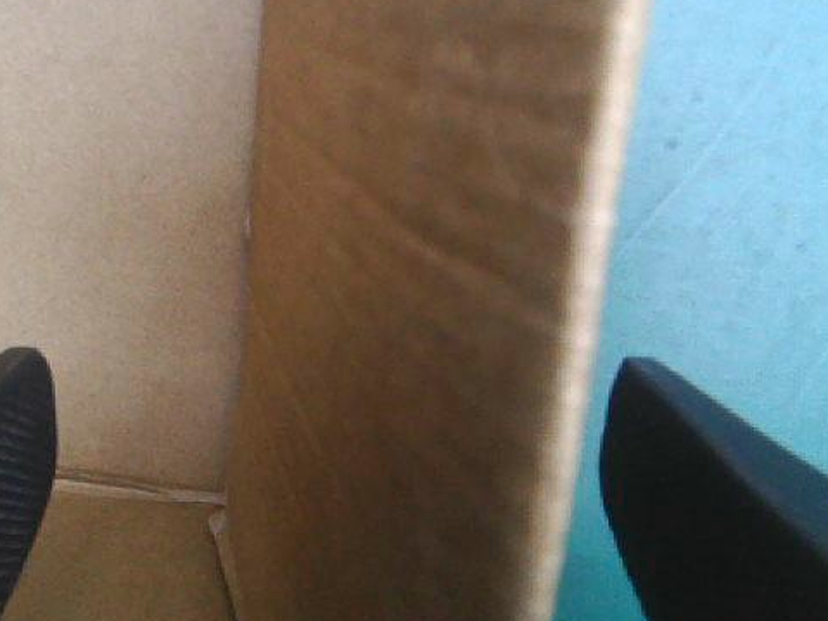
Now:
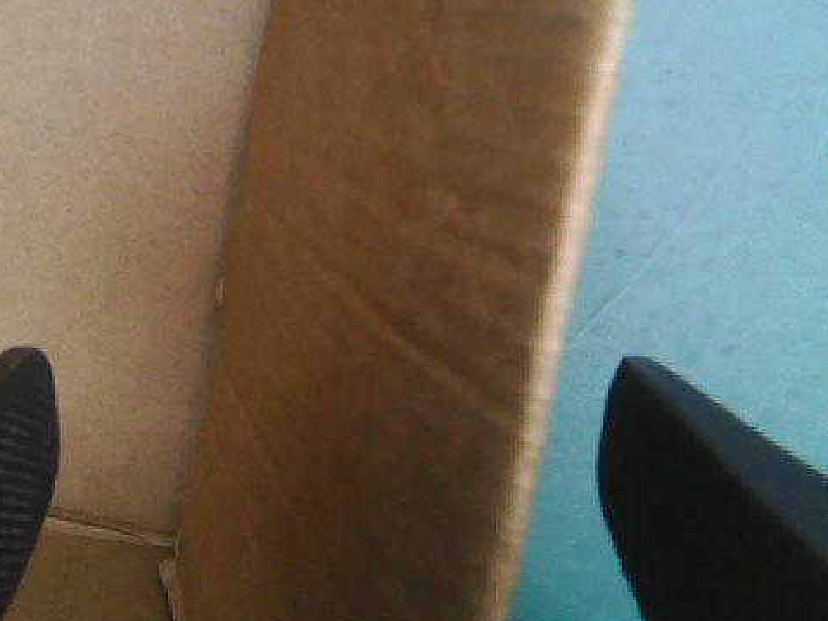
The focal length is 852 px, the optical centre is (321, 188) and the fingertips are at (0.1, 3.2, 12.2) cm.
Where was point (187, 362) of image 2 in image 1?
[212, 303]
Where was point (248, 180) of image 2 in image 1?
[261, 95]
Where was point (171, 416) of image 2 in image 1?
[199, 362]
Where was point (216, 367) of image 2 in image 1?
[250, 303]
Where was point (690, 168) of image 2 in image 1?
[749, 37]
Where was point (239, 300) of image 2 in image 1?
[263, 228]
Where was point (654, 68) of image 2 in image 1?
out of view
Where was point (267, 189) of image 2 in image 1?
[278, 98]
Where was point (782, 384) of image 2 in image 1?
out of view
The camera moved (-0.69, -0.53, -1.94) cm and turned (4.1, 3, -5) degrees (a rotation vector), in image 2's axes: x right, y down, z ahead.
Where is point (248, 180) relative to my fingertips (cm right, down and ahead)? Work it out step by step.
In image 1: (261, 95)
Lens distortion: small
Without the rotation = (261, 95) rotated by (-4.1, -3, 5) degrees = (222, 149)
Parallax in y = 149 − 180 = -31 px
Pixels from centre = 149 − 188 = -39 px
Depth = (focal length × move down − pixels from centre × move ahead) / parallax = (852 × (-0.53) − (-39) × (-1.94)) / (-31) = (-451.56 − 75.66) / (-31) = -527.22 / (-31) = 17.0 cm
Right of the camera = (x − centre x) × depth / focal length = (248 − 321) × 17.0 / 852 = -1.5 cm
Down from the camera = (y − centre y) × depth / focal length = (180 − 188) × 17.0 / 852 = -0.2 cm
From the fingertips = (right, down, depth) − fingertips = (-1.5, -0.2, 17.0) − (0.1, 3.2, 12.2) = (-1.6, -3.4, 4.8) cm
Between the fingers? no
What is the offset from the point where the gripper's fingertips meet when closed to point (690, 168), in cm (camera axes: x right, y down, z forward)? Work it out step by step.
In image 1: (749, 37)
Lens distortion: small
Without the rotation = (749, 37) rotated by (-4.1, -3, 5) degrees = (700, 137)
Parallax in y = 137 − 168 = -31 px
Pixels from centre = 137 − 188 = -51 px
Depth = (focal length × move down − pixels from centre × move ahead) / parallax = (852 × (-0.53) − (-51) × (-1.94)) / (-31) = (-451.56 − 98.94) / (-31) = -550.5 / (-31) = 17.8 cm
Right of the camera = (x − centre x) × depth / focal length = (690 − 321) × 17.8 / 852 = 7.7 cm
Down from the camera = (y − centre y) × depth / focal length = (168 − 188) × 17.8 / 852 = -0.4 cm
From the fingertips = (right, down, depth) − fingertips = (7.7, -0.4, 17.8) − (0.1, 3.2, 12.2) = (7.6, -3.6, 5.6) cm
Between the fingers? no
